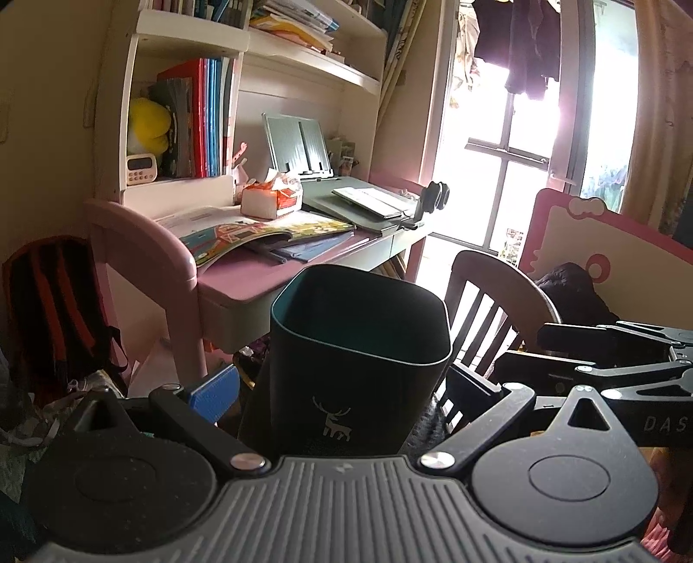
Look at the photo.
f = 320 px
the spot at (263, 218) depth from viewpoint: 640mm.
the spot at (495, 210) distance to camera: 2615mm.
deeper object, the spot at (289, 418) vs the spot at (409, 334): The spot at (409, 334).
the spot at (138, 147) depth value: 530mm.
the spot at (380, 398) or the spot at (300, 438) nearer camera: The spot at (380, 398).
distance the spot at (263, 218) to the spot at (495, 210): 2549mm.
